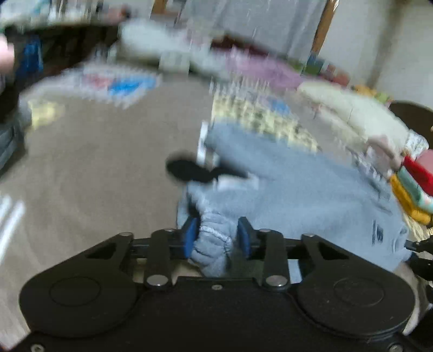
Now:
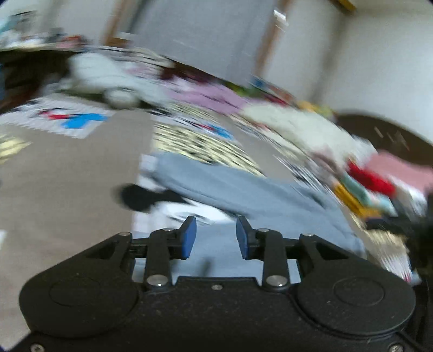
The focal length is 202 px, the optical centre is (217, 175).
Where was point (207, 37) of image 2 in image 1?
[262, 9]
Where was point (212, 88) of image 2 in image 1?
[269, 61]
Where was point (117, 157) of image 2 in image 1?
[168, 125]
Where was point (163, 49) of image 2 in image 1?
[218, 20]
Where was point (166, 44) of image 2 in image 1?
[219, 15]
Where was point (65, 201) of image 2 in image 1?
[105, 171]
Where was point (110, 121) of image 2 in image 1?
[161, 88]
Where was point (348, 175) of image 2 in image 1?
[403, 169]
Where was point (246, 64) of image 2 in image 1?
[304, 39]
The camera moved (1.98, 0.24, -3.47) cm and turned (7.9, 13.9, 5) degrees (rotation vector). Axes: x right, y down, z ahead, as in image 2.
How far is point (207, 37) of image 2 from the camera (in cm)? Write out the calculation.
Same point in image 1: (262, 9)
Lens distortion: too large to triangulate
Depth ≈ 145.4 cm
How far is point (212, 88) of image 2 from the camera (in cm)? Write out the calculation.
Same point in image 1: (269, 61)
Lens distortion: too large to triangulate
Depth ≈ 148.2 cm
